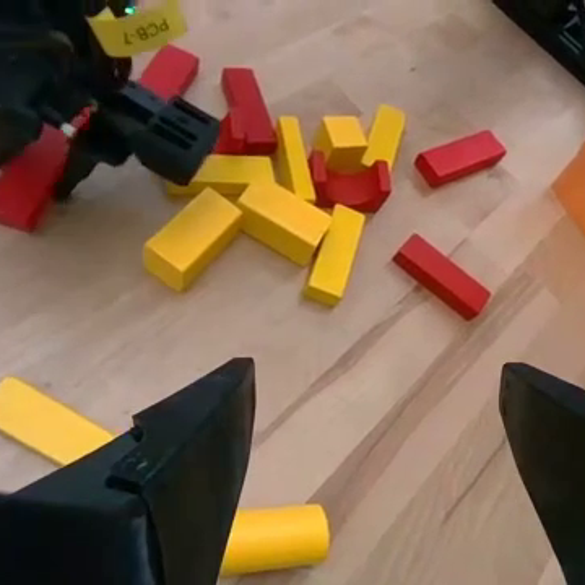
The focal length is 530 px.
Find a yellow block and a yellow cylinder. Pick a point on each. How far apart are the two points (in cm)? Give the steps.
Yellow block: pixel (190, 241), depth ≈ 32.4 cm
Yellow cylinder: pixel (278, 535), depth ≈ 27.0 cm
Gap across the image ≈ 16.8 cm
Depth gap = 32.4 - 27.0 = 5.4 cm
Distance = √(gap across the image² + depth gap²) = √(16.8² + 5.4²) = 17.6 cm
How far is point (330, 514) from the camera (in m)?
0.308
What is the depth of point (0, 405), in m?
0.268
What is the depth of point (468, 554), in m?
0.323
